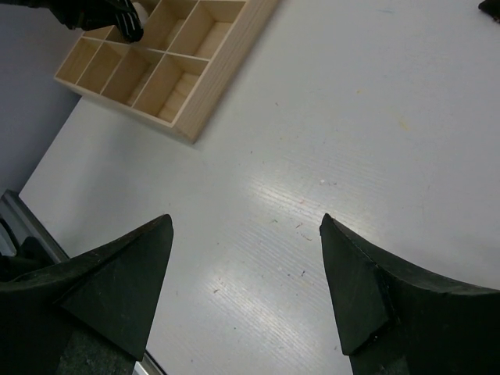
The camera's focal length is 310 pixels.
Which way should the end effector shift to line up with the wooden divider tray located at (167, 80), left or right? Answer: left
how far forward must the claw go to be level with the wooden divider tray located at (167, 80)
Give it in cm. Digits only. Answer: 38.3
